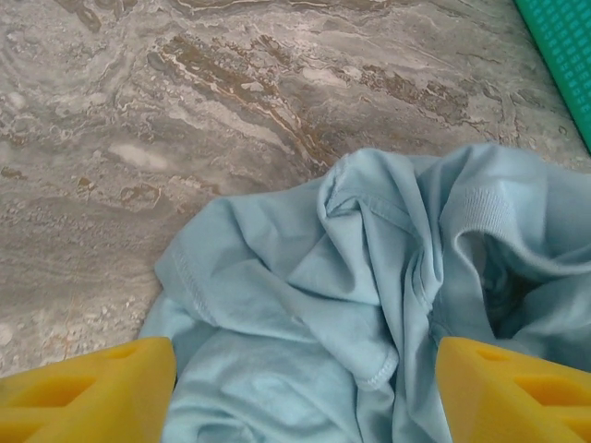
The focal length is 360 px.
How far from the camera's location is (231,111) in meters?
0.25

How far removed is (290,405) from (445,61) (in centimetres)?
34.3

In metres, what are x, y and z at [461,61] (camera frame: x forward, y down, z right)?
(0.367, -0.164, 0.165)

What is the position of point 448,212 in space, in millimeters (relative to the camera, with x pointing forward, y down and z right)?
(167, -4, 68)

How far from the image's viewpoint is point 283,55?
0.928ft

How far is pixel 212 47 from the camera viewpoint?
260mm

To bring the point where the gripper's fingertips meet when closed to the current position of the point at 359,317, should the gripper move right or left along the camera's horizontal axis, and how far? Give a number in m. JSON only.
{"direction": "right", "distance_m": 0.027}

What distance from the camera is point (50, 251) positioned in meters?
0.19

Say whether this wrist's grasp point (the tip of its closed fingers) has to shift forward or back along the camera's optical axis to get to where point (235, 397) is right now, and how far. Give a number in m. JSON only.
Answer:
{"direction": "forward", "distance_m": 0.077}

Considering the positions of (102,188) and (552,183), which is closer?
(552,183)

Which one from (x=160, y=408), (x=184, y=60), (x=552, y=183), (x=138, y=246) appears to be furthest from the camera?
(x=184, y=60)

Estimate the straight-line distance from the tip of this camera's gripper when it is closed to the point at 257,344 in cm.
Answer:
9.1

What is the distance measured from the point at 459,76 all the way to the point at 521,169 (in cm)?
22.6

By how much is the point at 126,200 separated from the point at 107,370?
15.5 centimetres

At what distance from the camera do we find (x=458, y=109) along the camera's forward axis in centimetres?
34.3

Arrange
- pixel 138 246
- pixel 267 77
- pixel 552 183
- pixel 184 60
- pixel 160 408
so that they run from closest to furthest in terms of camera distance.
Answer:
pixel 160 408 → pixel 552 183 → pixel 138 246 → pixel 184 60 → pixel 267 77

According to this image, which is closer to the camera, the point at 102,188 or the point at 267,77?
the point at 102,188

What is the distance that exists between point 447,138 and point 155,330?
281 millimetres

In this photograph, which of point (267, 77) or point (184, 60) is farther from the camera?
point (267, 77)

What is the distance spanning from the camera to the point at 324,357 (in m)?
0.18

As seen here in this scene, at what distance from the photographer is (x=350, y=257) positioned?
17.9 centimetres

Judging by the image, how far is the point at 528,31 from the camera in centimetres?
43.4

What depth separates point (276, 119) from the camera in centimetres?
26.3

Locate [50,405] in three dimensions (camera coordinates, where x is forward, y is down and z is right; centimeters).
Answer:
(6.8, 3.5, -4.7)

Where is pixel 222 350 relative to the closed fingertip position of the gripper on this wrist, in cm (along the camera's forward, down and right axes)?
(8.5, 2.8, -4.0)

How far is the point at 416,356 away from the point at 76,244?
183 mm

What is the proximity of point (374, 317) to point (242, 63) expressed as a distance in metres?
0.20
